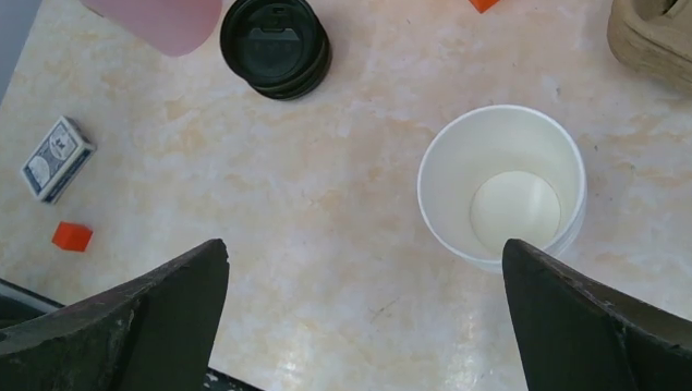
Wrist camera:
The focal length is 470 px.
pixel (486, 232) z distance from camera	347mm
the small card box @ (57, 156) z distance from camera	581mm
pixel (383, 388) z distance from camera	380mm
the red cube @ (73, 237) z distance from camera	539mm
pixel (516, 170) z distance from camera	333mm
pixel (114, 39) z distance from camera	617mm
